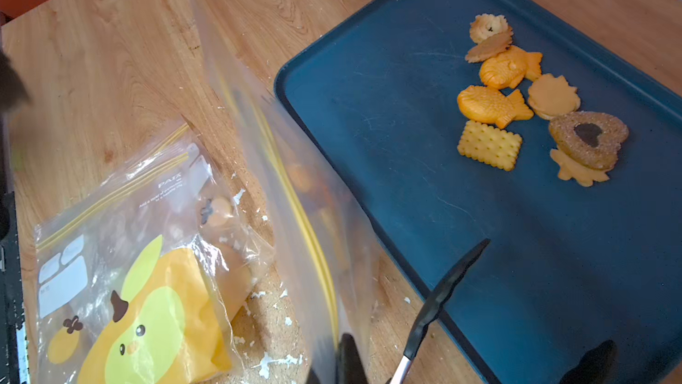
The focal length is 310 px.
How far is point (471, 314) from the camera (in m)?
0.237
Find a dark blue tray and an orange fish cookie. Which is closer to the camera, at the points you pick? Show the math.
Dark blue tray: at (627, 260), depth ≈ 23.3 cm
Orange fish cookie: at (513, 64), depth ≈ 29.0 cm
Comparison: 23.3 < 29.0
Closer to the camera: dark blue tray
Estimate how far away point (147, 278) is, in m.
0.249
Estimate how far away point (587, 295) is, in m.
0.229
